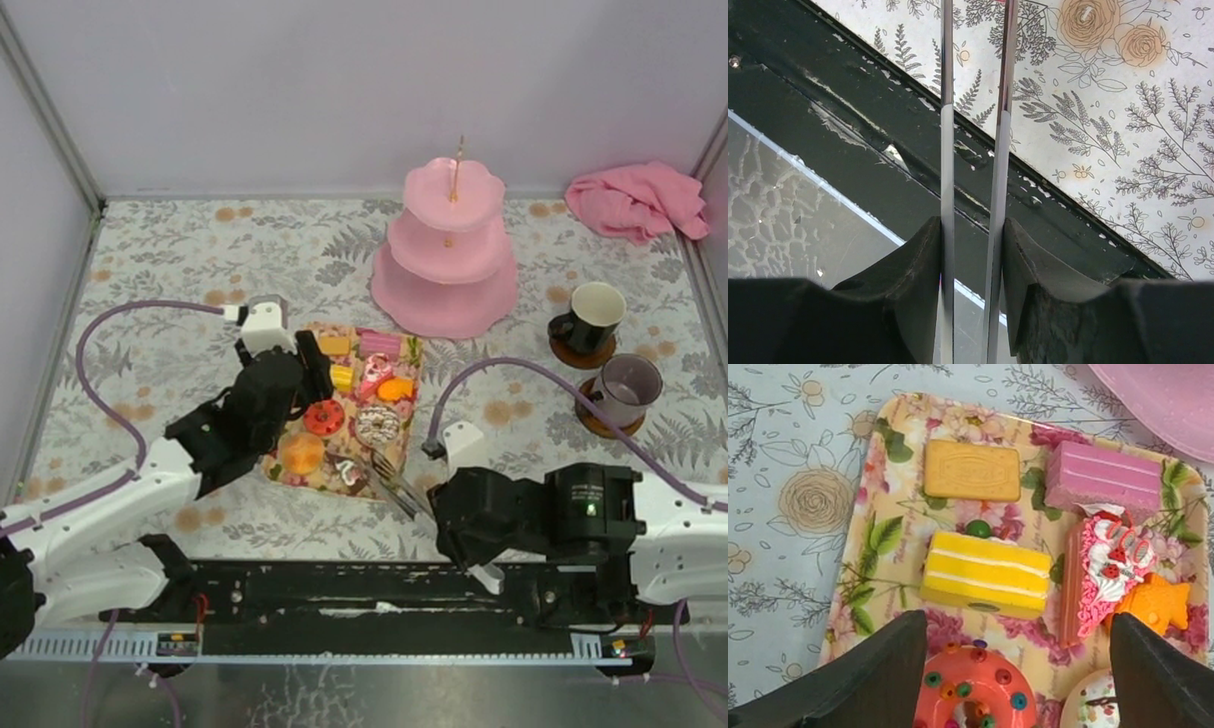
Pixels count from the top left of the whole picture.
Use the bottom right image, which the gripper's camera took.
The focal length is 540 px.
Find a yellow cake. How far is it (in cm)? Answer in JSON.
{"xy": [986, 574], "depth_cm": 27.7}
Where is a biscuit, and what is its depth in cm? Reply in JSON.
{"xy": [971, 469], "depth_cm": 31.5}
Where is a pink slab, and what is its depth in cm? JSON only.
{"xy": [1105, 477], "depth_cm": 31.7}
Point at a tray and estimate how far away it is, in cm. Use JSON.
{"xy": [851, 588], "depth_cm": 28.0}
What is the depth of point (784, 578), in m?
0.28
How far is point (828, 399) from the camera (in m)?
0.32
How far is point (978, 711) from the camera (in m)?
0.26
